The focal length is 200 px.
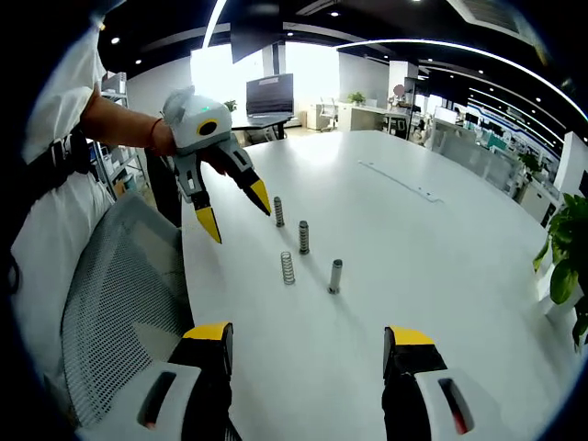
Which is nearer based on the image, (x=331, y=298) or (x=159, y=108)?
(x=331, y=298)

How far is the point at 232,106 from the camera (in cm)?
253.3

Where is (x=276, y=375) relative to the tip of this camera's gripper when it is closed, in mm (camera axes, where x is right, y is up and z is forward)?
(-33, -92, 47)

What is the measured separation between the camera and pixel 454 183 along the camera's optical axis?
53.5cm

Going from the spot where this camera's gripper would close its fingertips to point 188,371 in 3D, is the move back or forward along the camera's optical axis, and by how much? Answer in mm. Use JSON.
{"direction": "back", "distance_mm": 75}

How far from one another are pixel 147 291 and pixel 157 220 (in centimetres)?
16.9

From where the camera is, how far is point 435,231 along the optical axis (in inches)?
13.43

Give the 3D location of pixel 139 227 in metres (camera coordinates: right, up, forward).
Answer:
(-0.304, 0.014, 0.269)

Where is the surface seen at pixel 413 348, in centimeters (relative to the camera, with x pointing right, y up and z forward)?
(5.5, -5.6, 7.3)

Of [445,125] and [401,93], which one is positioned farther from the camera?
[401,93]

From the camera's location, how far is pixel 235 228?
36.2 cm

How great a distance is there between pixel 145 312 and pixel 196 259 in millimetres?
137

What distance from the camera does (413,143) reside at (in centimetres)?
91.5

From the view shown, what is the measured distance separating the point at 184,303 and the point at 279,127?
1013 mm

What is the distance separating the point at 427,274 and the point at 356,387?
0.678ft

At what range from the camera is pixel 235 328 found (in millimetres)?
215

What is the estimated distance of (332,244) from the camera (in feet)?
1.057

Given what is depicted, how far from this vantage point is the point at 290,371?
176mm

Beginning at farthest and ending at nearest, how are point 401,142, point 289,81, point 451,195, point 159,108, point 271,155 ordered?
point 159,108 > point 401,142 > point 289,81 > point 271,155 > point 451,195

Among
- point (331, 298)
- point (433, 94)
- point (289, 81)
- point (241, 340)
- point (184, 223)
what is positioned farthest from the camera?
point (433, 94)

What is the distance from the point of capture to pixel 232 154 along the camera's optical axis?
0.770 ft

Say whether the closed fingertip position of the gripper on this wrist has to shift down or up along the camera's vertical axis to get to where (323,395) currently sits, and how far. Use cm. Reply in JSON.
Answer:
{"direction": "down", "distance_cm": 10.7}

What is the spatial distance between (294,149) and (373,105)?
15.342 feet

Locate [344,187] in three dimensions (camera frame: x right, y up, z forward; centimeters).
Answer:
(10.4, 11.8, 47.1)

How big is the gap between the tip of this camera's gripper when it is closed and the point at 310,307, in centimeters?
11.8

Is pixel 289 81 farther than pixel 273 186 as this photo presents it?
Yes
